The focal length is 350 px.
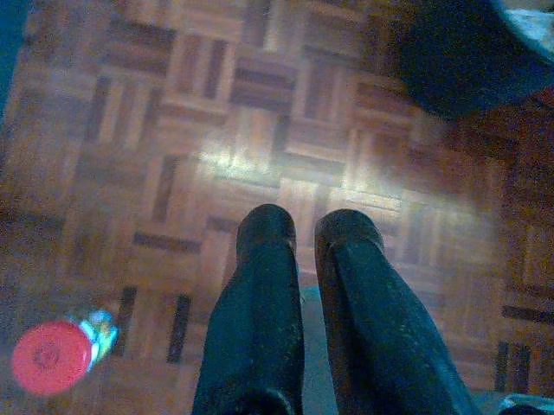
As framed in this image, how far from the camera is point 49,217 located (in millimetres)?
607

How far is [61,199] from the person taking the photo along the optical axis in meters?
0.61

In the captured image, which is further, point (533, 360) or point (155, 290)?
point (533, 360)

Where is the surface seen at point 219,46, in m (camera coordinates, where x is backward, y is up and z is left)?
(-0.677, 0.314, 0.112)

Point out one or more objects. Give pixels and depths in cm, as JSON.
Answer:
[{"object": "red round cap", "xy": [51, 356], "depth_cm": 48.6}]

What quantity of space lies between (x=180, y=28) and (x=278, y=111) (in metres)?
0.25

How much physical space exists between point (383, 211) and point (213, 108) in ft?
1.26

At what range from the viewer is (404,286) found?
0.07m

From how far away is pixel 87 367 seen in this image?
0.51 meters

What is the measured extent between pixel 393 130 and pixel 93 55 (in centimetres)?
59.3

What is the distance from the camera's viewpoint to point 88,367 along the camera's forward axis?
50.7cm

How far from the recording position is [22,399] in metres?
0.58

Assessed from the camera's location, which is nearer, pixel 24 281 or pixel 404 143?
pixel 24 281

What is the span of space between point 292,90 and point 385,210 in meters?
0.30

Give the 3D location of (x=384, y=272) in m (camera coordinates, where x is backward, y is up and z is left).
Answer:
(-0.067, -0.013, -0.021)

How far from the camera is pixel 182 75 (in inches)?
26.18

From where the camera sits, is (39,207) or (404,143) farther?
(404,143)

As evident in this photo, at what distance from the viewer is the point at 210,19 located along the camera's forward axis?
67.9 centimetres
